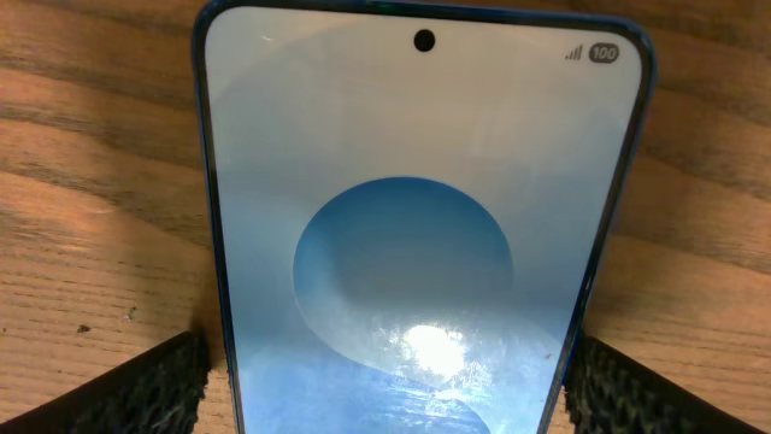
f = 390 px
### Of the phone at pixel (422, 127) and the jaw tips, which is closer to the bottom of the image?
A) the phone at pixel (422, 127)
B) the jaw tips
B

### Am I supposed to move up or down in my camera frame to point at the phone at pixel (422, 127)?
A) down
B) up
B

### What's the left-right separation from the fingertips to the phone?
Right by 0.7 cm.

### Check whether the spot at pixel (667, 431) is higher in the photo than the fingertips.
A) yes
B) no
B

